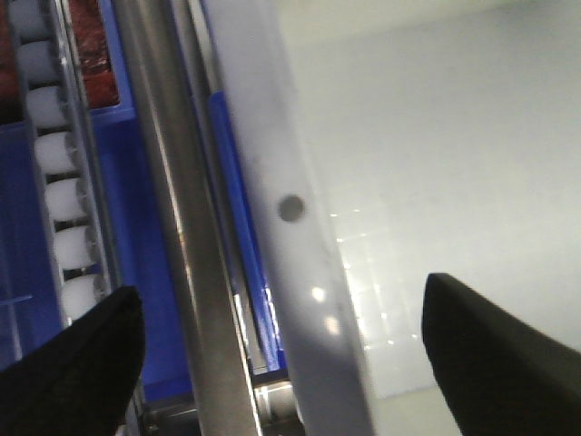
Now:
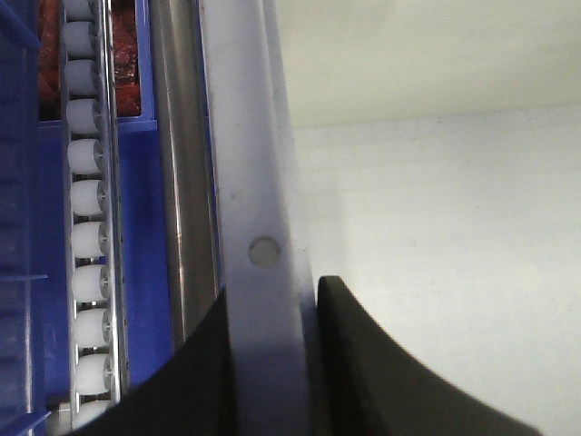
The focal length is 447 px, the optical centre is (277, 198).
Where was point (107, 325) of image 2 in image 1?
hidden
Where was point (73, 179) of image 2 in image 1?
[47, 181]
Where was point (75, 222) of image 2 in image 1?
[57, 230]
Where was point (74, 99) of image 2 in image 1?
[34, 89]
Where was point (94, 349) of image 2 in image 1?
hidden
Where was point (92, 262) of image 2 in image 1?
[83, 272]
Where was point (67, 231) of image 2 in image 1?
[48, 241]
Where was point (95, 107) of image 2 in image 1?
[60, 95]
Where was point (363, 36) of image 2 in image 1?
out of view
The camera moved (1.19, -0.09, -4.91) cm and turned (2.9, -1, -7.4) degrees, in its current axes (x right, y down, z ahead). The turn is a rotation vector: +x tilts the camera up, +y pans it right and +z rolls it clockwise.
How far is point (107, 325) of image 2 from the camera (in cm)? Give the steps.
In image 1: hidden, so can't triangulate
Estimated depth ≈ 37.6 cm
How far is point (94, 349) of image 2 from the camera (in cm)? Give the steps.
In image 1: hidden, so can't triangulate
Estimated depth ≈ 37.4 cm
